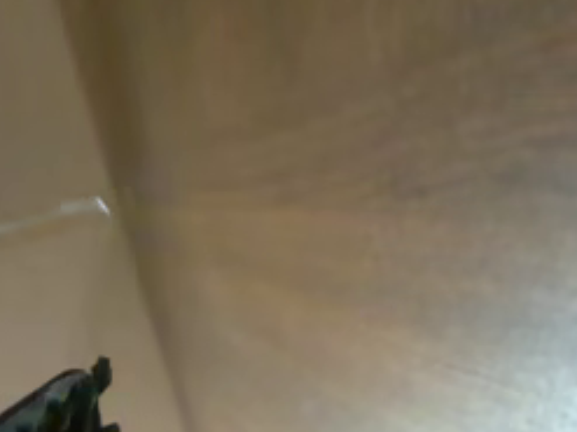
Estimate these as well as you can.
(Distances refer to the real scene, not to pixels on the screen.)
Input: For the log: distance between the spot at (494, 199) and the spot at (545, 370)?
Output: Taking depth into account, the spot at (494, 199) and the spot at (545, 370) are 5.1 cm apart.
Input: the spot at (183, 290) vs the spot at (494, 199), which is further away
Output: Ranking the spot at (183, 290) and the spot at (494, 199) by depth, the farther comes out as the spot at (183, 290).
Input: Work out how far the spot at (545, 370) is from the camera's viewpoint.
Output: The depth of the spot at (545, 370) is 21.7 cm.
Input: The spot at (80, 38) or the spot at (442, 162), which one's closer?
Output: Of the spot at (442, 162) and the spot at (80, 38), nearest the camera position is the spot at (442, 162).
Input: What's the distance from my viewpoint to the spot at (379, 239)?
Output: Along the camera's viewing axis, the spot at (379, 239) is 29.2 cm out.
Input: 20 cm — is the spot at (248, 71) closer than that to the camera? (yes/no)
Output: No
